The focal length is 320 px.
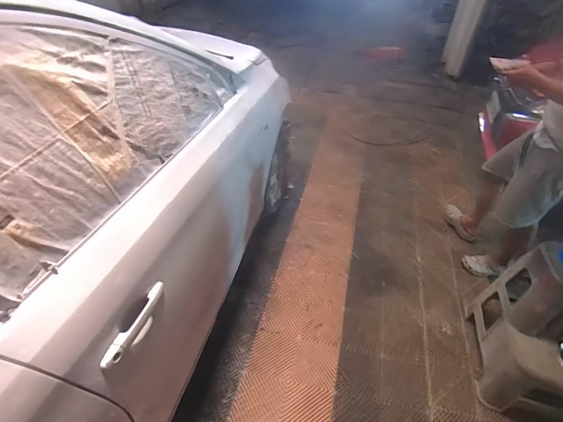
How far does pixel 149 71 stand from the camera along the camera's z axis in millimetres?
896

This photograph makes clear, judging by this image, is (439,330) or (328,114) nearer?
(439,330)

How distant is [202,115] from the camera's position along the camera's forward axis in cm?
110.0

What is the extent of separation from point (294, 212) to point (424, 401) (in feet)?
4.20

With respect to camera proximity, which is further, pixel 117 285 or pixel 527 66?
pixel 527 66

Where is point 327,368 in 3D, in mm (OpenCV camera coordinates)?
(209, 695, 1412)

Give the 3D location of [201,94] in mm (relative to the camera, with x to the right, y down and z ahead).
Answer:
(-256, -385, 1106)

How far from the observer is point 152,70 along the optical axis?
2.991ft

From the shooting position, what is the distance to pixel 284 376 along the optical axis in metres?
1.38

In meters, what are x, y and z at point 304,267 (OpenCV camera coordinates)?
(0.139, 0.323, 1.860)

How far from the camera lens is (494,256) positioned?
5.848 feet

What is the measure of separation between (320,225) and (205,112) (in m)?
1.19

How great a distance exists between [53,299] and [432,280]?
1.70 meters

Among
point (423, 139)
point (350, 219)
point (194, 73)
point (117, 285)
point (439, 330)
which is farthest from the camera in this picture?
point (423, 139)

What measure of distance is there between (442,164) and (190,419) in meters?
2.27

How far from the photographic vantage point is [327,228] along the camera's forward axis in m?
2.10

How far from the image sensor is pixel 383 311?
5.284ft

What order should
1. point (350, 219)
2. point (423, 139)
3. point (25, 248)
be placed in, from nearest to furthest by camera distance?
point (25, 248) < point (350, 219) < point (423, 139)

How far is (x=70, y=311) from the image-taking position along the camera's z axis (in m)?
0.63

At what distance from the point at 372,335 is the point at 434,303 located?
0.40m

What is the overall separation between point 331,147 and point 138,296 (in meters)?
2.13

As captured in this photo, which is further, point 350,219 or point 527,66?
point 350,219

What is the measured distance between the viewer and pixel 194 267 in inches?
40.94
